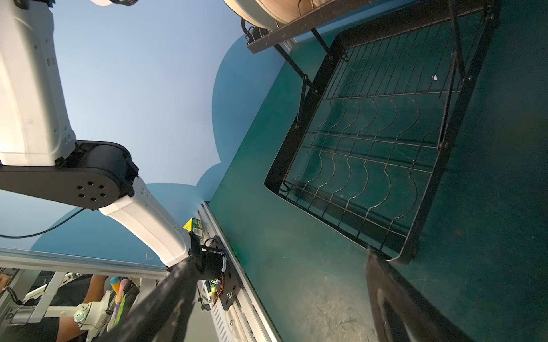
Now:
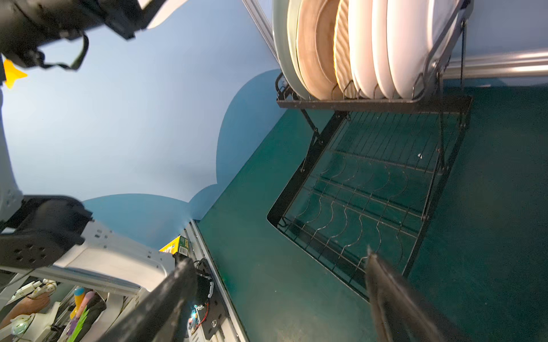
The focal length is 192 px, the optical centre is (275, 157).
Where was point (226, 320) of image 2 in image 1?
[241, 290]
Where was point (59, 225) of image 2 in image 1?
moved
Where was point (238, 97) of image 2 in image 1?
[223, 65]
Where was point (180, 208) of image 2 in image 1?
[190, 192]
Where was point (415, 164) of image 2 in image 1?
[427, 88]
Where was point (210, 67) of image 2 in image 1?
[185, 37]
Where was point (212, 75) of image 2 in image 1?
[189, 46]
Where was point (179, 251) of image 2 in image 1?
[193, 232]
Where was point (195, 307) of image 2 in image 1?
[212, 282]
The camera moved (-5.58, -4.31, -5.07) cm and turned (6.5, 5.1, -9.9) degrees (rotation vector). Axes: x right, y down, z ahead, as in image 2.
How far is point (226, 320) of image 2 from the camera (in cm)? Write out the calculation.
In image 1: (241, 290)
Lens distortion: small, but non-square pixels can throw off triangulation
Estimated depth ≈ 45.2 cm
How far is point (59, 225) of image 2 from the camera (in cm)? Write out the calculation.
In image 1: it moved, so can't triangulate
Estimated depth ≈ 28.8 cm
